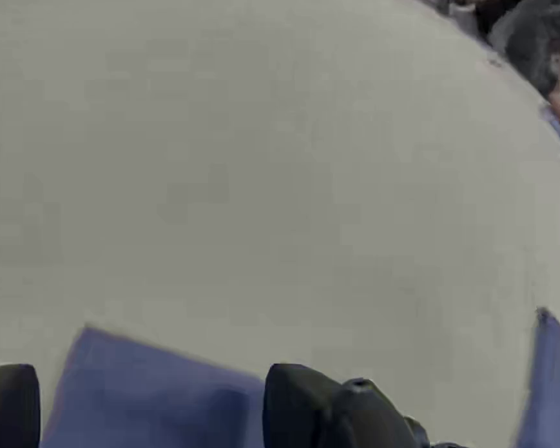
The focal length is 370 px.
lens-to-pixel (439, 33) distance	71 cm
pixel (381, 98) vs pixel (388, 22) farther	pixel (388, 22)
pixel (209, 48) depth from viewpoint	34 cm
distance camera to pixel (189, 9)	41 cm
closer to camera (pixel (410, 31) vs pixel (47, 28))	pixel (47, 28)
